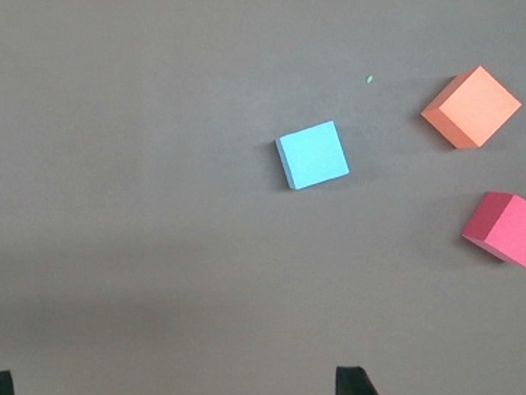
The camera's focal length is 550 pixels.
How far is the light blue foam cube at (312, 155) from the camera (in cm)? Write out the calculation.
Physical size: about 6.4 cm
Endpoints: (282, 165), (341, 146)
Size in the image = sqrt((341 - 282)^2 + (165 - 146)^2) = 62 px
Depth = focal length * physical size / size in the image = 550 * 6.4 / 62 = 56.8 cm
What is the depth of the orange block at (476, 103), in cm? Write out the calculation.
Physical size: about 7.7 cm
Endpoints: (444, 137), (497, 82)
Size in the image = sqrt((497 - 444)^2 + (137 - 82)^2) = 76 px
Depth = focal length * physical size / size in the image = 550 * 7.7 / 76 = 55.7 cm
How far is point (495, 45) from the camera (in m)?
0.618
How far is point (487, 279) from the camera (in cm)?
62.6
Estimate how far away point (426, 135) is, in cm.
62.4
